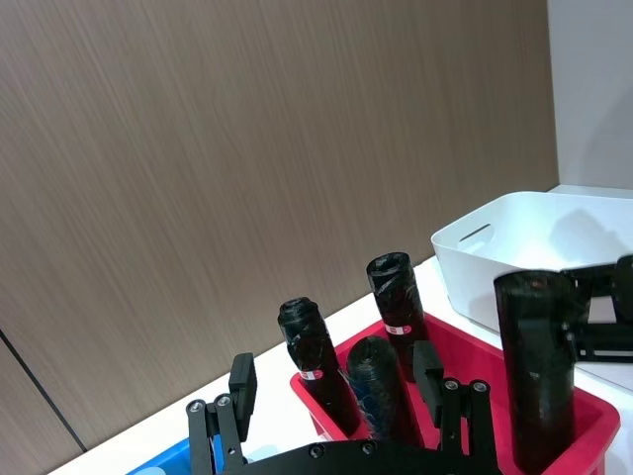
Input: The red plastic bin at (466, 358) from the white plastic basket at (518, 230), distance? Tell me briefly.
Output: Straight line: 290 mm.
